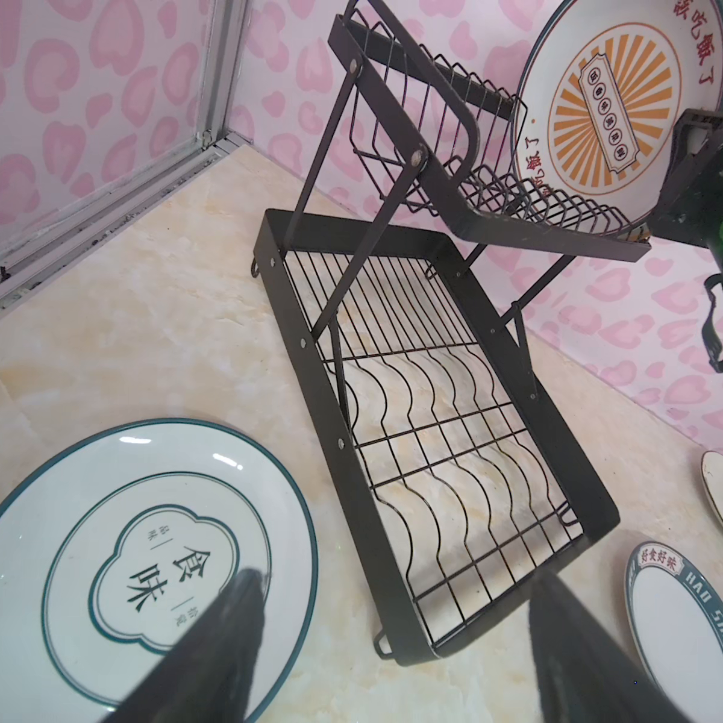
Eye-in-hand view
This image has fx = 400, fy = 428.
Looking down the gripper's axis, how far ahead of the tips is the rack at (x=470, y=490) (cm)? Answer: 25.1 centimetres
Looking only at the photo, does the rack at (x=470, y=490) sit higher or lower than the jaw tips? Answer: higher
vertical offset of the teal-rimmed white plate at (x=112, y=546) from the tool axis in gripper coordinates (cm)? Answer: 13.2 centimetres down
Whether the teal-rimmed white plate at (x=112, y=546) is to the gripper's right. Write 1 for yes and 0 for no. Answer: 0
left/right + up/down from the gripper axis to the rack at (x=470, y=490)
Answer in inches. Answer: 3.3 inches right and 8.2 inches down
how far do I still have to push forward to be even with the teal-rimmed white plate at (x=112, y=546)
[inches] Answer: 5.0 inches
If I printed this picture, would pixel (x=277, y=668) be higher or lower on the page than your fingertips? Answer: lower
